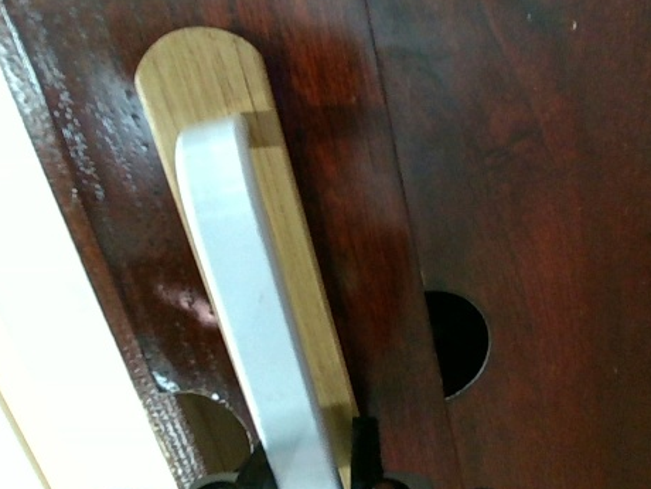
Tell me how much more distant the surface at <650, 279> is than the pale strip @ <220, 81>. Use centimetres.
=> 4.6 cm
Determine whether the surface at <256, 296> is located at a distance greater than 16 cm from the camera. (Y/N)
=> N
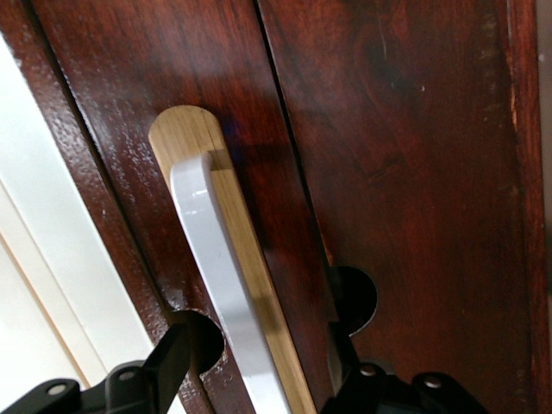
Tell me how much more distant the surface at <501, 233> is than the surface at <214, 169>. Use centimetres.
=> 2.4 cm
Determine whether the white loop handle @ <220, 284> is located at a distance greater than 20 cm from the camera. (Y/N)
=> N
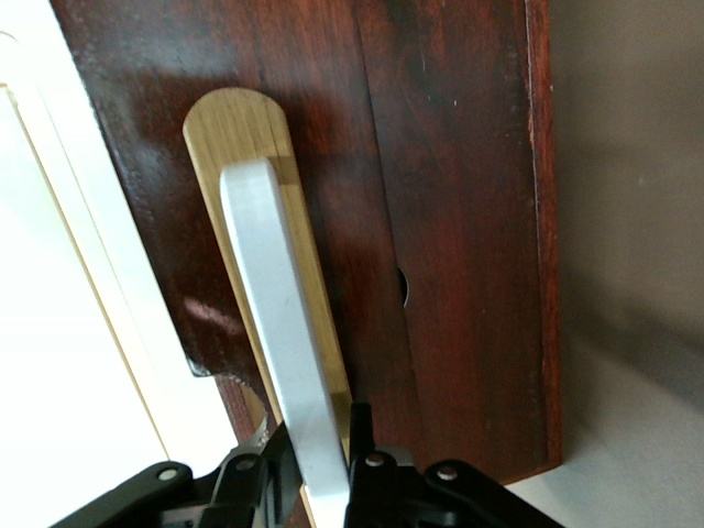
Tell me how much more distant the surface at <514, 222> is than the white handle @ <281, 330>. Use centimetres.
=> 12.0 cm
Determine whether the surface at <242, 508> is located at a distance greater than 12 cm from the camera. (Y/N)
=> N
